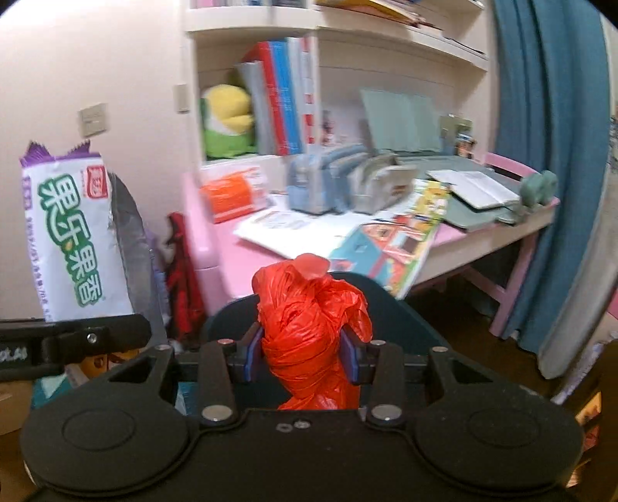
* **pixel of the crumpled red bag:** (309,328)
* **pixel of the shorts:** Shorts not found
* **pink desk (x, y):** (247,246)
